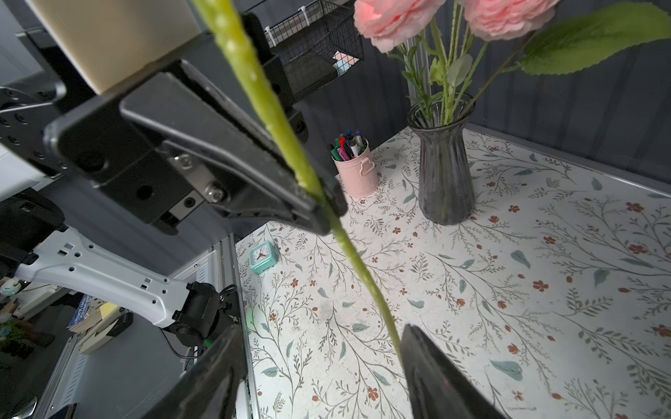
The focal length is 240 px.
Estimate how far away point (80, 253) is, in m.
0.32
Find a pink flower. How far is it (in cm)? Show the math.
Position in the image: (499, 19)
Edges: (467, 20), (549, 20)
Size in pixels = 549 − 467 = 82 px
Actual size ≈ 7.1 cm
Depth = focal length × actual size ÷ size in pixels = 240 × 7.1 ÷ 82 = 20.8 cm
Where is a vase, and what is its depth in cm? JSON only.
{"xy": [446, 197], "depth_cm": 43.0}
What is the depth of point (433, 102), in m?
0.39
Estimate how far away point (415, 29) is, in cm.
19.0
